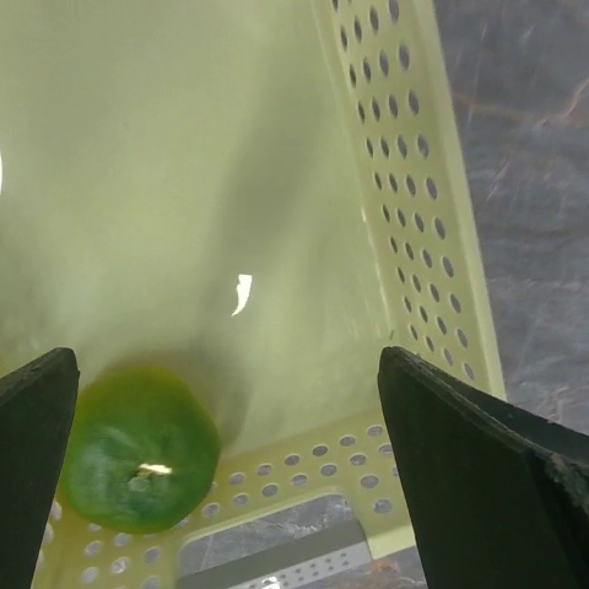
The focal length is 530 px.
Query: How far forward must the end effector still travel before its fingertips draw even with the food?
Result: Around 0.3 in
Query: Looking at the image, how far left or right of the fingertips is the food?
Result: 1.4 in left
